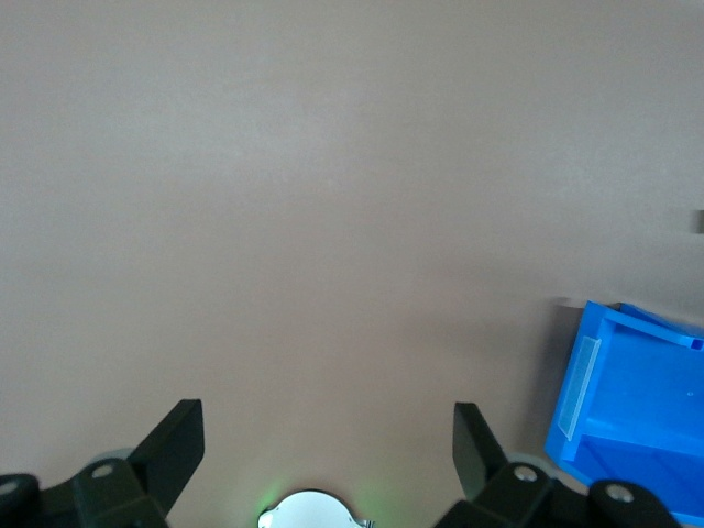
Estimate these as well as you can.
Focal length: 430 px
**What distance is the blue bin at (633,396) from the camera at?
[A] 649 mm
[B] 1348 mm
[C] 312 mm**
[A] 649 mm

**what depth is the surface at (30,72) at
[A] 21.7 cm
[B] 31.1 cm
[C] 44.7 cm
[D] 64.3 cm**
[D] 64.3 cm

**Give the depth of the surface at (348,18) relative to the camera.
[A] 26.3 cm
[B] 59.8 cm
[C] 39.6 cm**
[B] 59.8 cm

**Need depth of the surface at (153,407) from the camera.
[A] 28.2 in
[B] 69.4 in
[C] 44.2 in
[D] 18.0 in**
[A] 28.2 in

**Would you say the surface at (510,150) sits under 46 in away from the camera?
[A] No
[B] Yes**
[B] Yes

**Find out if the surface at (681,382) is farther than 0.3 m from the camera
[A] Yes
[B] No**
[A] Yes

